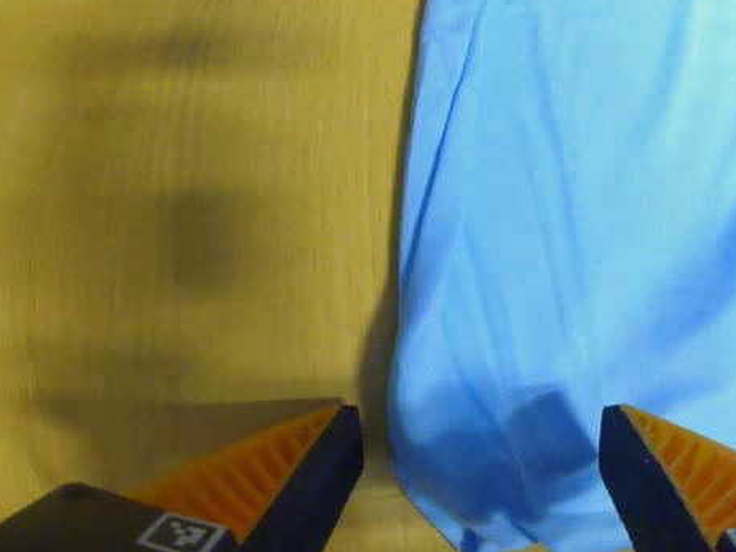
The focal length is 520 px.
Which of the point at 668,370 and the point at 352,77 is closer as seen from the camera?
the point at 668,370

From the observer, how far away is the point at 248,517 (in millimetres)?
93

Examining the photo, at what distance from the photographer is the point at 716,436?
0.502 ft

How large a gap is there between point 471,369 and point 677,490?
0.08 meters

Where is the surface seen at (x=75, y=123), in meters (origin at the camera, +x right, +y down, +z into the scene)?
(-0.120, -0.059, 0.172)

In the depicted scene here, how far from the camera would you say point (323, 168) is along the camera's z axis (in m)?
0.17

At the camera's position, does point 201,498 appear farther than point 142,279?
No

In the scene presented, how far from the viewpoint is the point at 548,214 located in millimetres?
167

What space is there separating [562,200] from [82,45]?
0.21m

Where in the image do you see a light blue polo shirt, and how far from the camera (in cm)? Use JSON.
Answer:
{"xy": [661, 153], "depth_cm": 17.3}

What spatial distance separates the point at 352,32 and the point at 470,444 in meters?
0.17

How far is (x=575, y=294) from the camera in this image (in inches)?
6.40

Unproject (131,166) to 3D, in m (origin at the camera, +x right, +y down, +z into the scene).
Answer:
(-0.088, -0.039, 0.170)

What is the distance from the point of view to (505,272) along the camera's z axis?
6.42 inches

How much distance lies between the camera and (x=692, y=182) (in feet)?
0.56

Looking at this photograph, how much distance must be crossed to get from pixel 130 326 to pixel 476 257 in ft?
0.39

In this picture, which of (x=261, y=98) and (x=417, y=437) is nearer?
(x=417, y=437)

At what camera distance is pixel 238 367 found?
0.16m

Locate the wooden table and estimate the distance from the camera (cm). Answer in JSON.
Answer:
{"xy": [104, 86], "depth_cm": 17.5}
